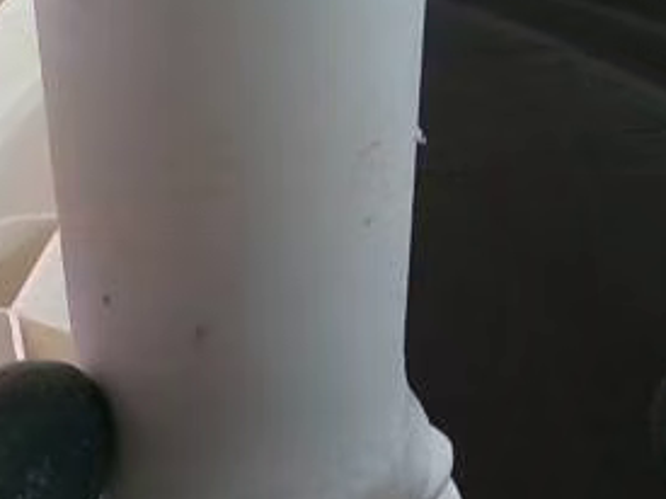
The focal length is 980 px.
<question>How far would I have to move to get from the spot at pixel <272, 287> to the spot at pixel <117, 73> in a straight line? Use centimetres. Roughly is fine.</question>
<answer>roughly 2 centimetres</answer>
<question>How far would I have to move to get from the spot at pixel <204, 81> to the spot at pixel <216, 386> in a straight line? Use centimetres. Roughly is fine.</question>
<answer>roughly 3 centimetres</answer>
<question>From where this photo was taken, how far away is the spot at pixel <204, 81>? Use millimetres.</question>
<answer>roughly 83 millimetres</answer>
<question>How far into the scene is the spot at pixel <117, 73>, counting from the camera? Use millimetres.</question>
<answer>roughly 83 millimetres</answer>
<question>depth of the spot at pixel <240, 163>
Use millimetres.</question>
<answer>roughly 86 millimetres</answer>
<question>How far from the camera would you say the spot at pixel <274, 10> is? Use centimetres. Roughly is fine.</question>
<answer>roughly 8 centimetres</answer>
